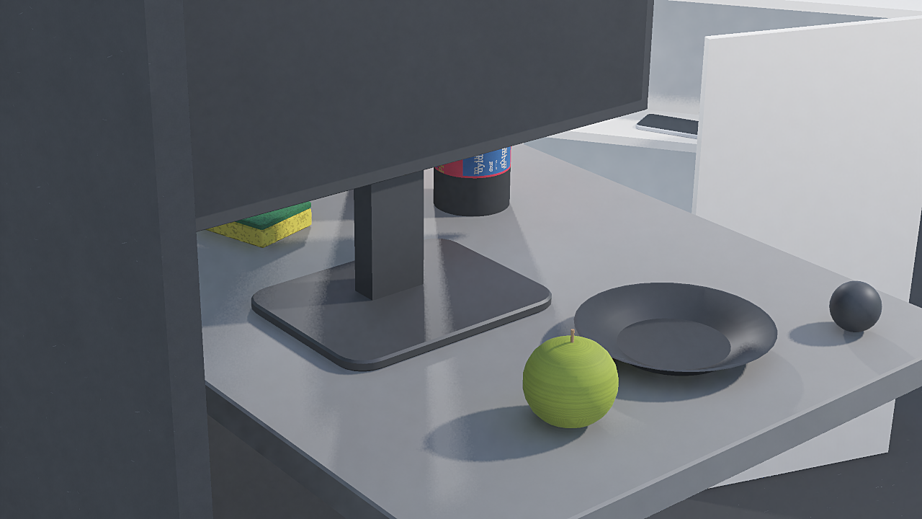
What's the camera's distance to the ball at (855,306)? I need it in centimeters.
~132 centimetres
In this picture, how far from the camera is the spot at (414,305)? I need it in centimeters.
~136 centimetres
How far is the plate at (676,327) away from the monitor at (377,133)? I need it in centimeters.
~30 centimetres
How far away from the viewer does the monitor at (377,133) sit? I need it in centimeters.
~130 centimetres
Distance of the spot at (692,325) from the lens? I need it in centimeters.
~134 centimetres
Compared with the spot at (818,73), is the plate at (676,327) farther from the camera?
no
